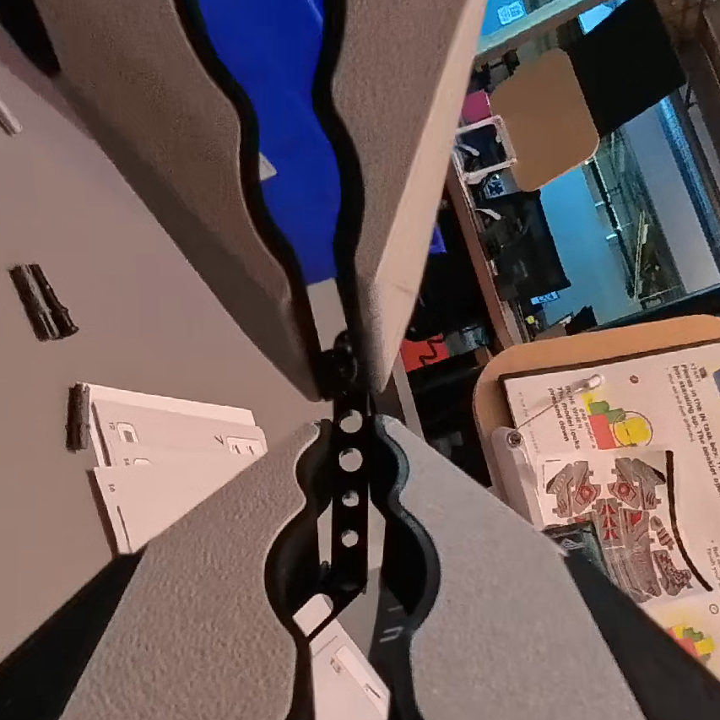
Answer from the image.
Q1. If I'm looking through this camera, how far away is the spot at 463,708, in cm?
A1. 6.7 cm

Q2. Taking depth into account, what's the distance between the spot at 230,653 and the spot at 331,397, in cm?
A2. 6.2 cm

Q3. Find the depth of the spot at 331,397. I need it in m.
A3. 0.129 m

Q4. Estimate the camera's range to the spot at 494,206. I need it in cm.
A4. 246.0 cm

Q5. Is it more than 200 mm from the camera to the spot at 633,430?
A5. yes

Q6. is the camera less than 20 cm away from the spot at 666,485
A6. no

